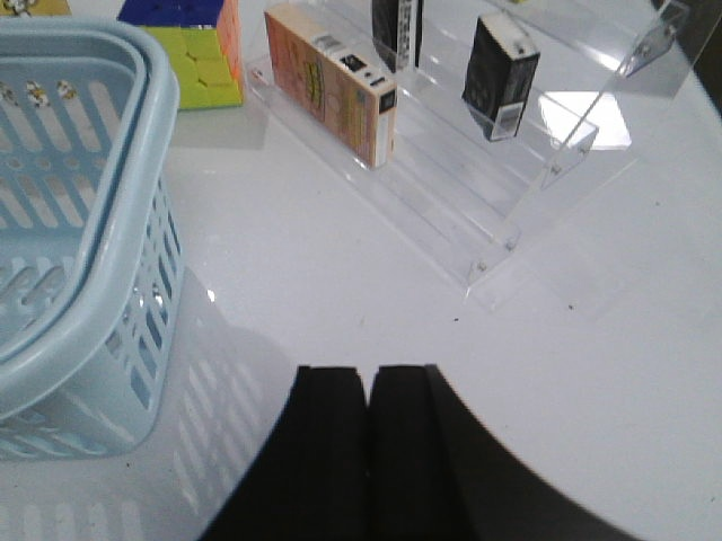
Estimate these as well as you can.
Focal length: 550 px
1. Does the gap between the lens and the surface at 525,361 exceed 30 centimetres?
Yep.
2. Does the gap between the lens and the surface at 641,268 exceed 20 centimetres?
Yep.
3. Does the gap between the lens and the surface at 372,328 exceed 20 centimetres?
Yep.
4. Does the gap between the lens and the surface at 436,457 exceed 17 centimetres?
Nope.
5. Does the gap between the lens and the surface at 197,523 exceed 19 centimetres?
Yep.
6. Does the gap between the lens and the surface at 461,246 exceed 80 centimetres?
Nope.
